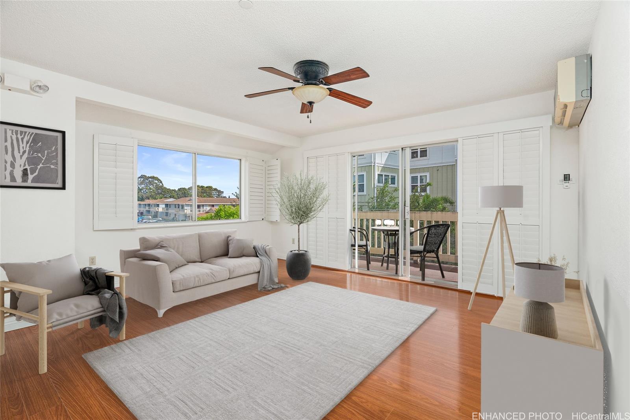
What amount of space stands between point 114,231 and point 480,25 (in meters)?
4.93

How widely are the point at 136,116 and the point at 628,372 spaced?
5.27m

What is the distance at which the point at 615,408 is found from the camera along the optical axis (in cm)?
124

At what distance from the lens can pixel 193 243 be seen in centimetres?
425

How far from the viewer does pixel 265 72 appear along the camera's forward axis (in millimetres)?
3123

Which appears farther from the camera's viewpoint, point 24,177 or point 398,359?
point 24,177

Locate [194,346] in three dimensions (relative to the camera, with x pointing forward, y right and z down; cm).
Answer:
(257, -103, 116)

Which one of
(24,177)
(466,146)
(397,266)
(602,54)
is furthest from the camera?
(397,266)

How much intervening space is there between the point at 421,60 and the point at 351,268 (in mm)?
3769

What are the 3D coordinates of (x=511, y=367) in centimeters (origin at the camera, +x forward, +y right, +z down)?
(136, 89, 71)

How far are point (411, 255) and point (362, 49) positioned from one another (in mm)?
3283

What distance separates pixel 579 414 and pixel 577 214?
309 cm

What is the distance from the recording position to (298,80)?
2.73 m

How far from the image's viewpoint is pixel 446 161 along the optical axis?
4.93 metres

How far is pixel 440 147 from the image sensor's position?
4.92m

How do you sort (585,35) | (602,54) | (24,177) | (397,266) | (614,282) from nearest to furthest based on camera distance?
(614,282) → (602,54) → (585,35) → (24,177) → (397,266)

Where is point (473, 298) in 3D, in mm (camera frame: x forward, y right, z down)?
(3605, 1895, 1062)

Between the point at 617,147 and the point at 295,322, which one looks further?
the point at 295,322

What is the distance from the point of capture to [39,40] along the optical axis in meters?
2.54

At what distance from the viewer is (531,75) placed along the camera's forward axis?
3.20 m

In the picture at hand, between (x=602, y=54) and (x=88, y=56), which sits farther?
(x=88, y=56)

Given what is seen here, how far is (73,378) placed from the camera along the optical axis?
6.82 feet

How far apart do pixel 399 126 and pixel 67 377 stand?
4.92 metres
